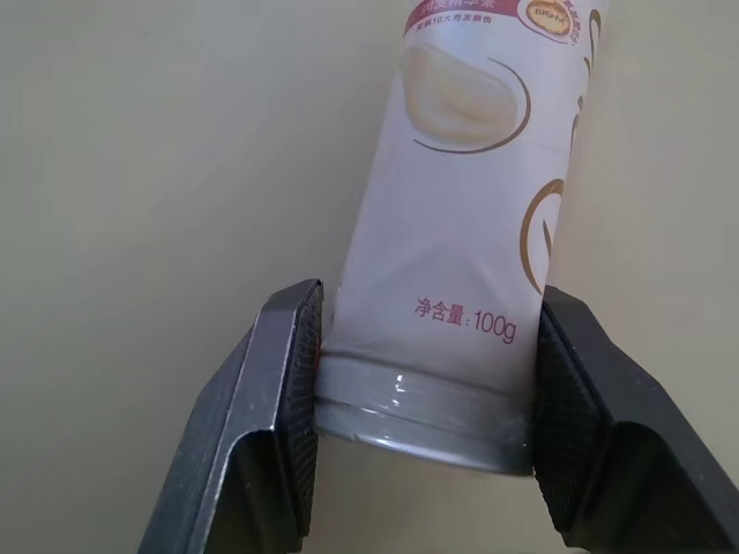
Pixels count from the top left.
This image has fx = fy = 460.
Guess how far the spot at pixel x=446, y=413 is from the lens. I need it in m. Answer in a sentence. Along the camera's viewing axis, the spot at pixel x=446, y=413 is 0.069 meters out.
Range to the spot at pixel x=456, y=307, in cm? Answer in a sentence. The spot at pixel x=456, y=307 lies at roughly 7.3 centimeters from the camera.
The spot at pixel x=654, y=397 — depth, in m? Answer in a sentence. Looking through the camera, the spot at pixel x=654, y=397 is about 0.061 meters away.
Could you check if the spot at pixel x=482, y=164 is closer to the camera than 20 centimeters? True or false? True
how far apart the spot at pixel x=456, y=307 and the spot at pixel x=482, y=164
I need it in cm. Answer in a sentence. Going straight from the spot at pixel x=456, y=307 to the spot at pixel x=482, y=164 covers 2.7 centimeters.
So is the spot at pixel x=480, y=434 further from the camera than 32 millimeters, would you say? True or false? True
